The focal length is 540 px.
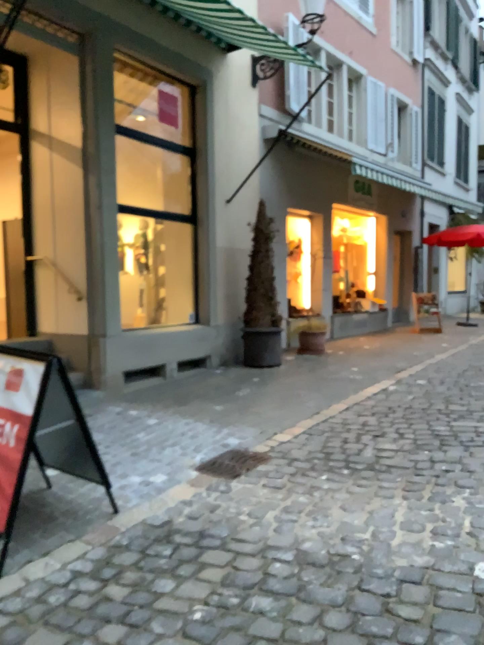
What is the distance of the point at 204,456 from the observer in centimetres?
397

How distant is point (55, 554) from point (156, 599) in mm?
724

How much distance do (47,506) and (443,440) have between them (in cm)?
279

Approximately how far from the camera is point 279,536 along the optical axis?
273 centimetres

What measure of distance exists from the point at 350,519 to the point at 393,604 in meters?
0.81

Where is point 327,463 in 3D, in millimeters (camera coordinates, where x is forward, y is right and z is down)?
(3770, 602, 1029)

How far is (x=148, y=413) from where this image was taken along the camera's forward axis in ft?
16.4

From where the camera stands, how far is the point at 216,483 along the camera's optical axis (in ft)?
11.4

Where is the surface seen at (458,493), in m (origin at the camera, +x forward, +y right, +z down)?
(3.12, 1.25, 1.02)

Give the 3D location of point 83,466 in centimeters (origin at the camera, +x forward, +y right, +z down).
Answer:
(350, -102, 97)

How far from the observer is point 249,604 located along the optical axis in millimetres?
2162

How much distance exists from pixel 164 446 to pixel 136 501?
3.02ft

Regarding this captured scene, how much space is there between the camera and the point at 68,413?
3982 mm

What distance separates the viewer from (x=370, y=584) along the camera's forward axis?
87.8 inches

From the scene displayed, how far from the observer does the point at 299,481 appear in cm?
349

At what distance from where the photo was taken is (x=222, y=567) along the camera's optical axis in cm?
248
